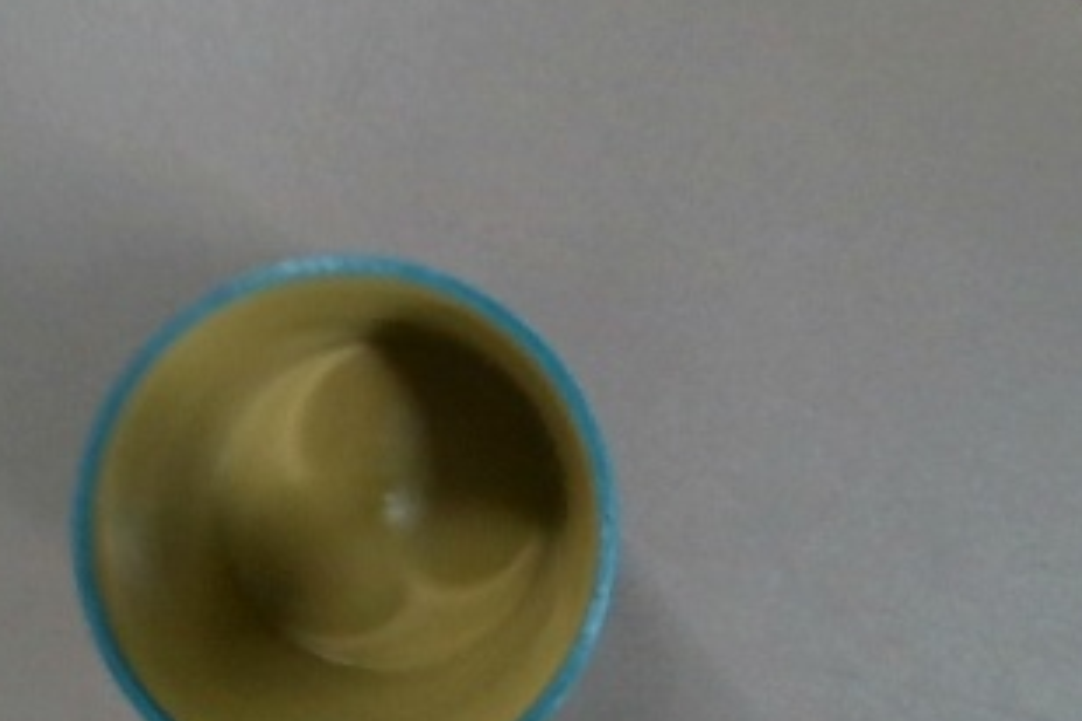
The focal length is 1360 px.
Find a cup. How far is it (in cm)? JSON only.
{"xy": [348, 516], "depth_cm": 29.9}
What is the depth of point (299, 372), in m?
0.300
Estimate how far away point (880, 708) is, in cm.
28.8
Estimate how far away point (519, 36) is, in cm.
30.0
